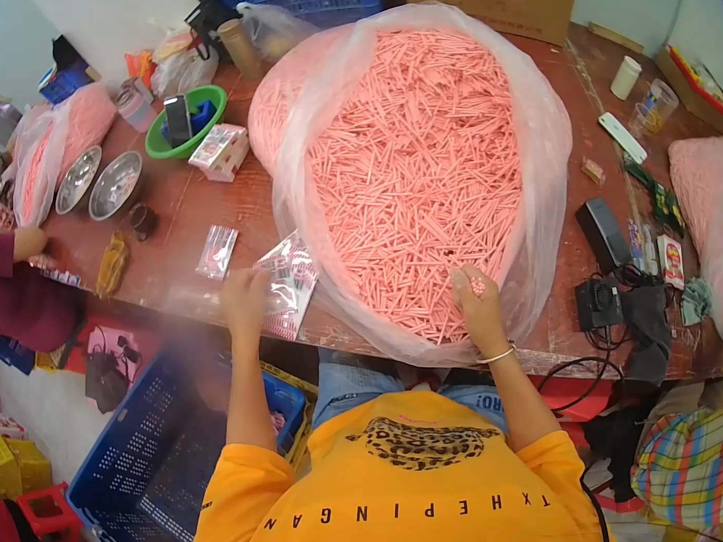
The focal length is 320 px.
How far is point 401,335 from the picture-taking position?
1.398ft

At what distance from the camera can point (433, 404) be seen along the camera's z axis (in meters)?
0.47

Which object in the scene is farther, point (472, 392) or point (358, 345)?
point (472, 392)

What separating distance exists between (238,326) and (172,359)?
46.0 cm

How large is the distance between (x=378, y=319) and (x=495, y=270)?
7.93 inches

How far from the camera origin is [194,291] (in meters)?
0.54

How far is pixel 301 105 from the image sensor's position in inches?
18.38

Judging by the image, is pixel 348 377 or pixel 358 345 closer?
pixel 358 345

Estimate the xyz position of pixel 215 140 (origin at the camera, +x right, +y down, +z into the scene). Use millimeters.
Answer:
(-291, -272, 559)

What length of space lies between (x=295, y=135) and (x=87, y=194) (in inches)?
26.63

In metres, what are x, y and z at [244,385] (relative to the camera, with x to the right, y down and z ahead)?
(-0.160, 0.158, 0.399)

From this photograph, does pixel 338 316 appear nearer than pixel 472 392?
Yes

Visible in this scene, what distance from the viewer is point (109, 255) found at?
577 mm

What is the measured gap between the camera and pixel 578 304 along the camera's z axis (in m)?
0.44

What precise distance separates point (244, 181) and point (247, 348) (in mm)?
364

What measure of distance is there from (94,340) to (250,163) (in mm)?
815

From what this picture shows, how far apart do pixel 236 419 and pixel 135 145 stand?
34.27 inches

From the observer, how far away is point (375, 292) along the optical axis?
47.5cm

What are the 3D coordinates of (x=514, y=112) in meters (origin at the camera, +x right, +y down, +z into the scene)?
(0.246, -0.248, 0.413)

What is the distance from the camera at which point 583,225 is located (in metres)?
0.48

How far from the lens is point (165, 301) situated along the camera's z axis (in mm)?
543
